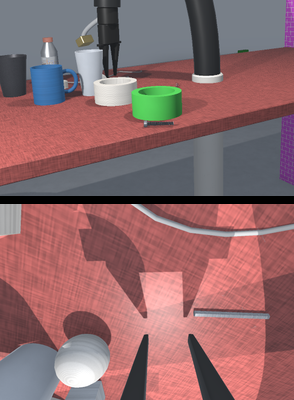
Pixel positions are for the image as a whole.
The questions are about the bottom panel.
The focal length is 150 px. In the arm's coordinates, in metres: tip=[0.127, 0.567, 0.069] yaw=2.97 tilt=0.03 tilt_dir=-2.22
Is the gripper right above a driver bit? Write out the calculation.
Driver bit: at (231, 315)
Where the gripper would land: (166, 323)
Offset right in the picture: about 0.056 m
Offset up in the picture: about 0.012 m
Picture right, in the arm's axes = (cos(yaw), sin(yaw)) = (cos(2.97), sin(2.97)) = (-0.985, 0.171)
Picture up, in the arm's axes = (-sin(yaw), cos(yaw)) = (-0.171, -0.985)
Move = offset right * picture right + offset up * picture up = 0.056 * (-0.985, 0.171) + 0.012 * (-0.171, -0.985) = (-0.057, -0.002) m
New position = tip + move = (0.127, 0.567) + (-0.057, -0.002) = (0.070, 0.565) m
Distance to move = sqrt((-0.057)^2 + (-0.002)^2) = 0.057 m
Lined up (within 0.02 m)? 0.057 >= 0.02, so no
